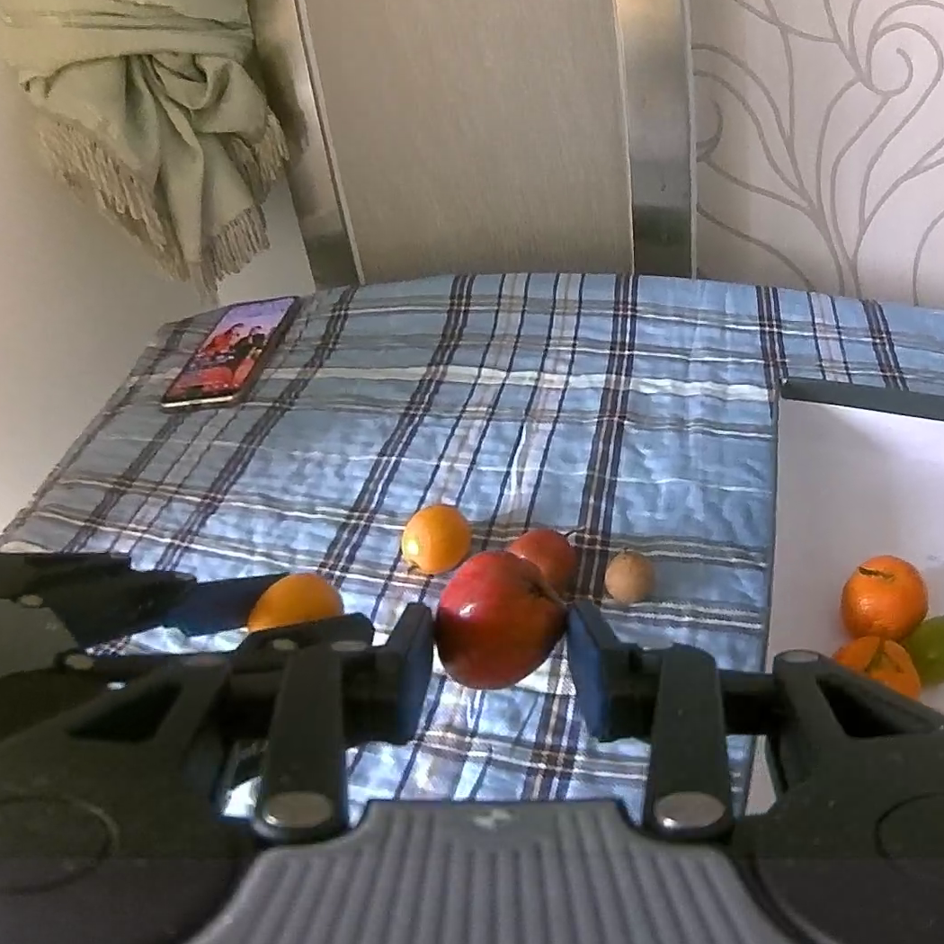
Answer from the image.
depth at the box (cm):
32
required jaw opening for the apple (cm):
3
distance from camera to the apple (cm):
13
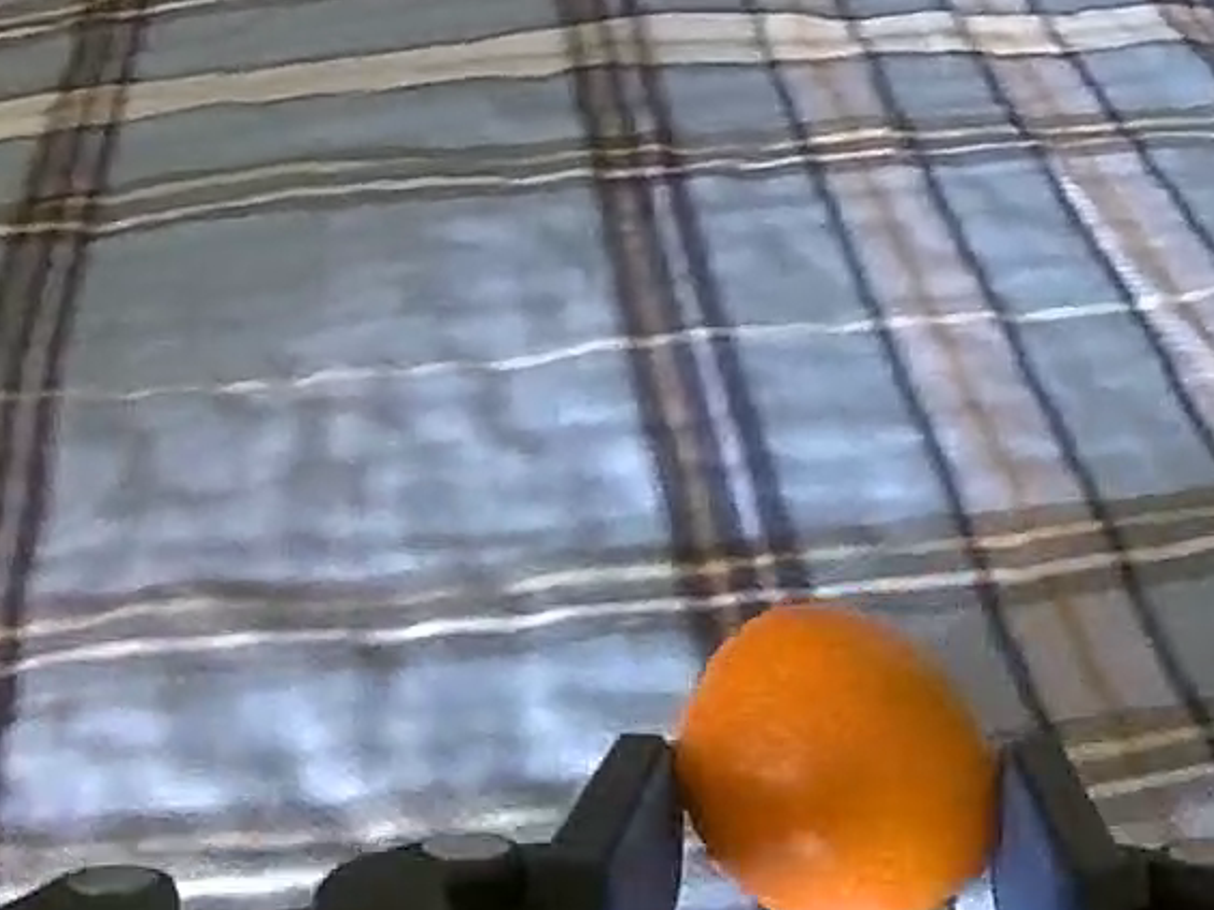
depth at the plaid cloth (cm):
23
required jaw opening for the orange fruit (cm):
3
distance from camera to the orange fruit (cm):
14
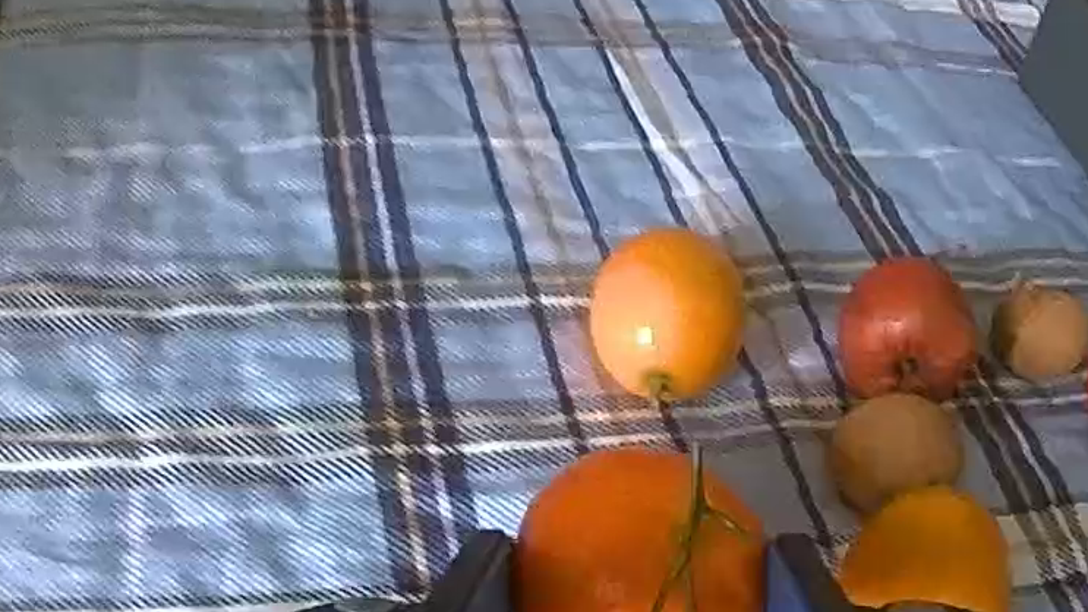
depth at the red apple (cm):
22
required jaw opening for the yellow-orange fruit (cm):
3
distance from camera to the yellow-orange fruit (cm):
20
